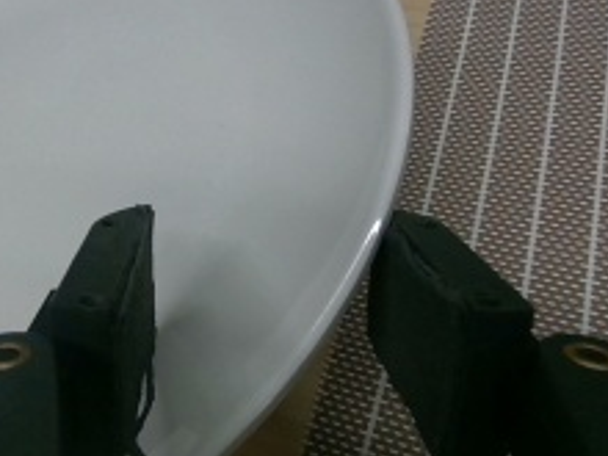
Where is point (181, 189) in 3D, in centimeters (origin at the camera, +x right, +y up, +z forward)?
(-2.9, 0.9, 13.9)

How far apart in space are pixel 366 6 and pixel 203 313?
7.5 centimetres

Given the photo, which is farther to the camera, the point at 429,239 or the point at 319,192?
the point at 319,192

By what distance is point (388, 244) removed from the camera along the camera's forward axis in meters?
0.092

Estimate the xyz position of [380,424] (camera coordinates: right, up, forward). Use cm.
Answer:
(1.6, -4.3, 13.6)

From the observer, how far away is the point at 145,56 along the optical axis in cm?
17.0

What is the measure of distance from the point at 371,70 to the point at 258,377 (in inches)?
2.49

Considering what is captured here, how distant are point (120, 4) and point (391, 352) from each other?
14.4 cm

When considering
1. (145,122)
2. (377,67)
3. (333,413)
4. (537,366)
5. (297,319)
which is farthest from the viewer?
(145,122)

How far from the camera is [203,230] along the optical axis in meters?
0.124

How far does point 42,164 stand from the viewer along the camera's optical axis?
0.163 meters

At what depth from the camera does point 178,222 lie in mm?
130

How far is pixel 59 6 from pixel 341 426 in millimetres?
153

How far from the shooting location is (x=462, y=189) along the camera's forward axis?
0.164m

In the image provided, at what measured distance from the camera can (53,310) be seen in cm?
6.7

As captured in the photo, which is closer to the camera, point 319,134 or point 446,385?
point 446,385

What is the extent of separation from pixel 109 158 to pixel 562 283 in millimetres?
117

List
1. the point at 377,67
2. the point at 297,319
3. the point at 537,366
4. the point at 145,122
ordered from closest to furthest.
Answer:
the point at 537,366, the point at 297,319, the point at 377,67, the point at 145,122

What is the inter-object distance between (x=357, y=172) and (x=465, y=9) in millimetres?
115

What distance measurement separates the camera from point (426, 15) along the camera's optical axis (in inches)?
7.75

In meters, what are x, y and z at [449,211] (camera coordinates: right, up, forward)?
(0.036, 0.004, 0.161)

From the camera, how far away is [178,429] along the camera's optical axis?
8.5cm
